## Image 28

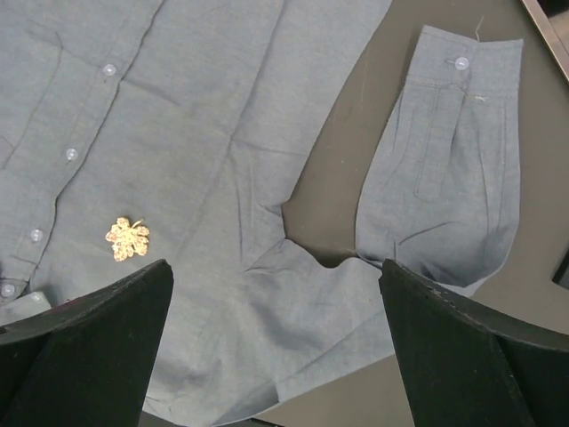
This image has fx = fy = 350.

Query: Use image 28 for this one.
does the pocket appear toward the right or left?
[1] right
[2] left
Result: 2
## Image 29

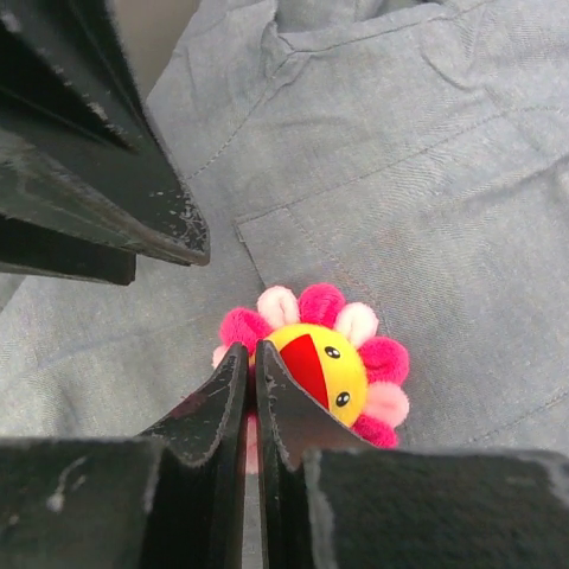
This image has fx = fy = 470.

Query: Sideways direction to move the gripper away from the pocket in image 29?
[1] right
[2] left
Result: 2
